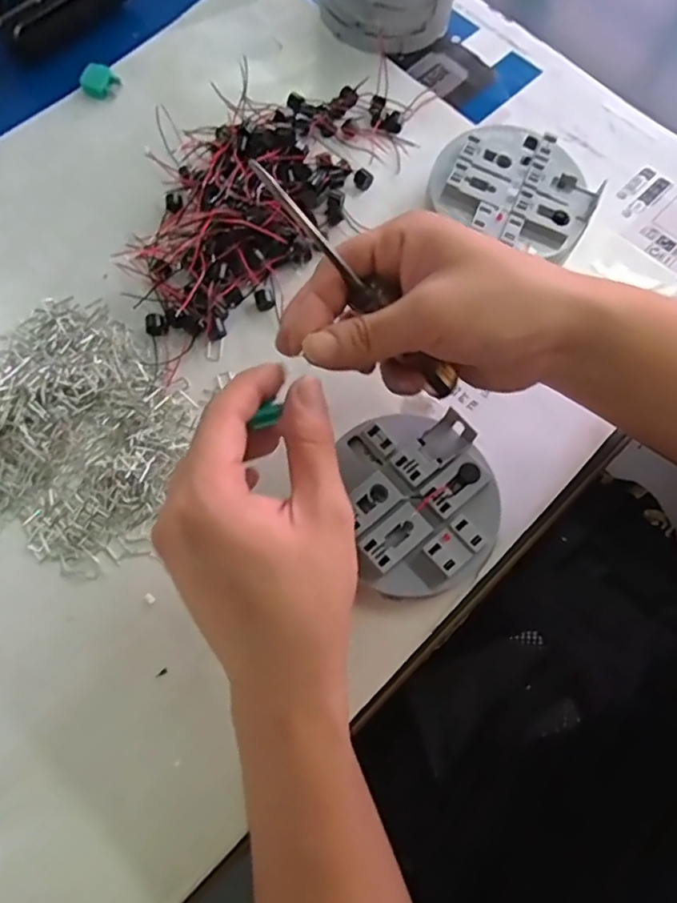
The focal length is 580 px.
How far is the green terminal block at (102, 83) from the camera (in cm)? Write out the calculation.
Endpoints: (84, 69), (113, 94)
True span ≈ 2.8 cm
Span in pixels = √((113 - 84)² + (94 - 69)²) = 38 px
Distance from the camera = focal length × true span / span in pixels = 580 × 2.8 / 38 = 42.7 cm
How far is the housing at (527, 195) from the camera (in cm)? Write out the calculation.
Endpoints: (440, 152), (591, 219)
True span ≈ 11.0 cm
Span in pixels = √((591 - 440)² + (219 - 152)²) = 165 px
Distance from the camera = focal length × true span / span in pixels = 580 × 11.0 / 165 = 38.7 cm
